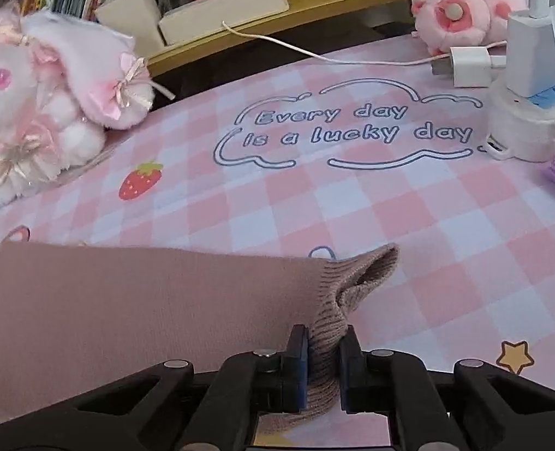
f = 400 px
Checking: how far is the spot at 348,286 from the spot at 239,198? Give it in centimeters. 11.0 cm
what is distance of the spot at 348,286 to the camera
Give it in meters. 0.165 m
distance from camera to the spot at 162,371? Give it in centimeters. 8.7 cm
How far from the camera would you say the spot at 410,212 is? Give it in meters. 0.206 m
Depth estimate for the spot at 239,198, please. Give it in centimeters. 25.1 cm
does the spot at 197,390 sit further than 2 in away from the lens yes
